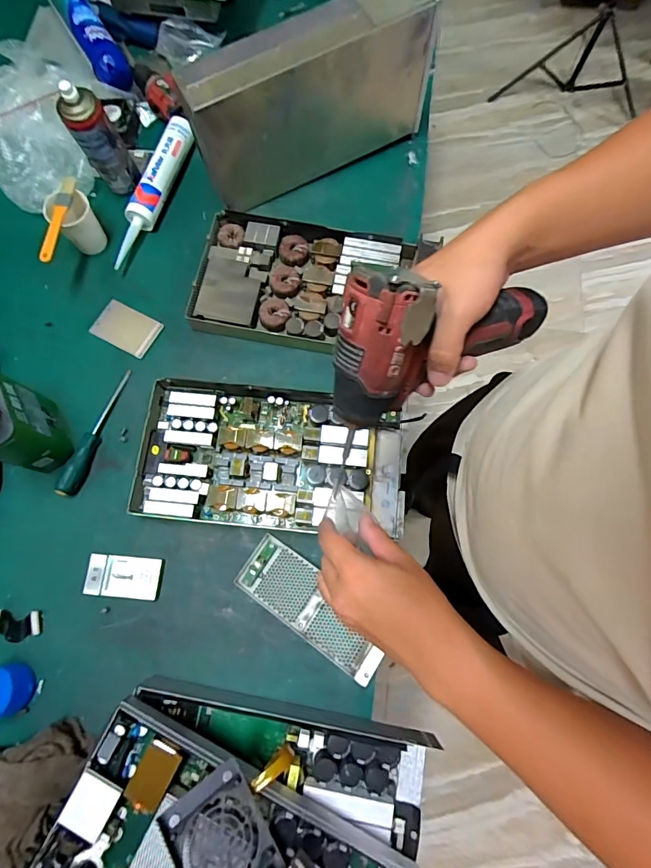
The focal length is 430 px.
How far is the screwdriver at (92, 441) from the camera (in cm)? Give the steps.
Opposite edges: (127, 370), (64, 496)
Actual span across the view ~ 22.0 cm
Span in the image = sqrt((127 - 64)**2 + (496 - 370)**2) = 141 px
Depth = focal length * actual span / span in the image = 430 * 22.0 / 141 = 67.1 cm
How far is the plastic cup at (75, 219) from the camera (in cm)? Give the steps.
Opposite edges: (57, 190), (92, 256)
Actual span across the view ~ 12.6 cm
Span in the image = sqrt((92 - 57)**2 + (256 - 190)**2) = 75 px
Depth = focal length * actual span / span in the image = 430 * 12.6 / 75 = 72.2 cm
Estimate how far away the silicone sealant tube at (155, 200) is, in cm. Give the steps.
Opposite edges: (186, 119), (115, 269)
Actual span across the view ~ 30.0 cm
Span in the image = sqrt((186 - 115)**2 + (269 - 119)**2) = 166 px
Depth = focal length * actual span / span in the image = 430 * 30.0 / 166 = 77.7 cm
